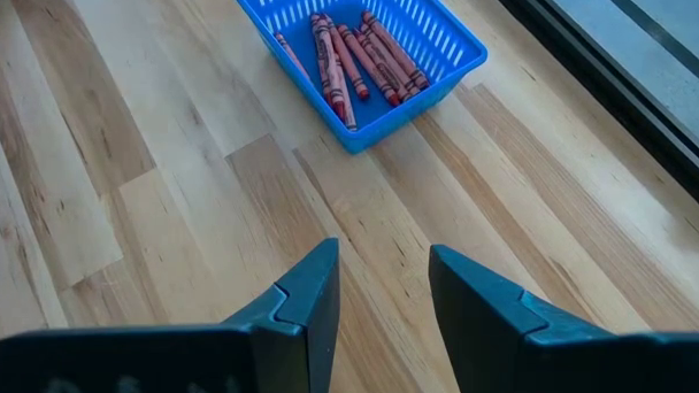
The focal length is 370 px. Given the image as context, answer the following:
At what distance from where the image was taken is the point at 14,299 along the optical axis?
0.240 meters

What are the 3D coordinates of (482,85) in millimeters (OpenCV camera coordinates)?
(108, -90, 300)

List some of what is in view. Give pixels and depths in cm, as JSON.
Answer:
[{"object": "blue basket", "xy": [356, 55], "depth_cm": 29.7}]

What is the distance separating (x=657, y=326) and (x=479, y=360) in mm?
245

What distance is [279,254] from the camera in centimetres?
25.2

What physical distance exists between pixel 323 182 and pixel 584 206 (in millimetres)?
190

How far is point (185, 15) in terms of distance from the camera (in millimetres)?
320

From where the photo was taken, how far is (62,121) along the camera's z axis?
11.18 inches

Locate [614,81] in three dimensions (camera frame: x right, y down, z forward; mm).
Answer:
(207, -90, 283)

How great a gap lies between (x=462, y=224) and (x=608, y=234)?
0.105 metres

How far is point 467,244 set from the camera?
25.5 centimetres

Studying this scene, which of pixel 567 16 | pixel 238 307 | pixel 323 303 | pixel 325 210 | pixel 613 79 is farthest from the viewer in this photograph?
pixel 567 16

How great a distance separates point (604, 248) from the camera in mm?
255

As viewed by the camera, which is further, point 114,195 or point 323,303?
point 114,195

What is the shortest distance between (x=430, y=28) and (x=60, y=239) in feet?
0.967

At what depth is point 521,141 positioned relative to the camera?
28.2 centimetres

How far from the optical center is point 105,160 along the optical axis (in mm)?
274

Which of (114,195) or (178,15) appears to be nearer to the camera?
(114,195)
